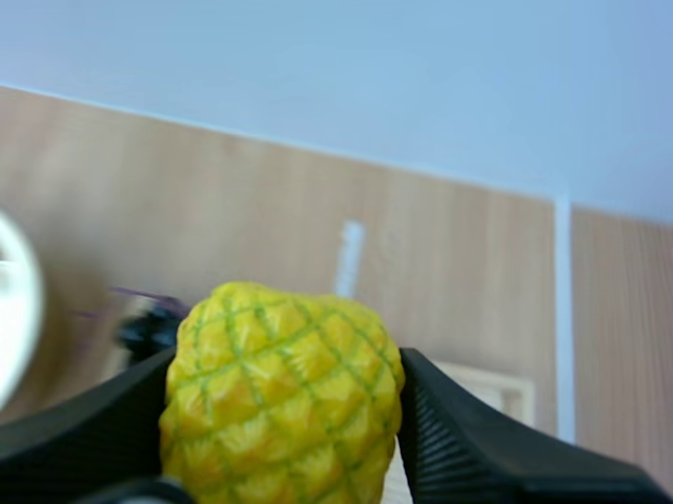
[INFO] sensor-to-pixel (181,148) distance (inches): 12.6
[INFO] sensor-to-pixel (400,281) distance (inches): 11.6
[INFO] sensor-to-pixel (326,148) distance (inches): 12.8
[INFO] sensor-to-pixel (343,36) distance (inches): 8.8
